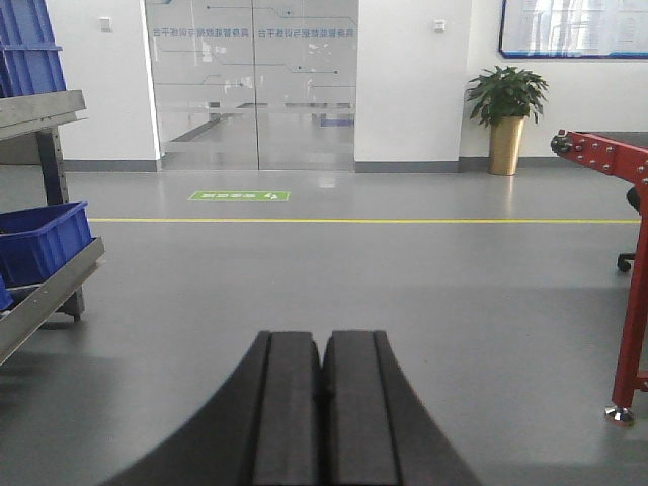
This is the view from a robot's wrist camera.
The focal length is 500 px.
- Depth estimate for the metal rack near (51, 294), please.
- approximately 4.9 ft
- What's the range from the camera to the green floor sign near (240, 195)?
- approximately 12.2 ft
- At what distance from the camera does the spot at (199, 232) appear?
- approximately 9.8 ft
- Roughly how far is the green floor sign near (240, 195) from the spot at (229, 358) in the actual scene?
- approximately 6.9 ft
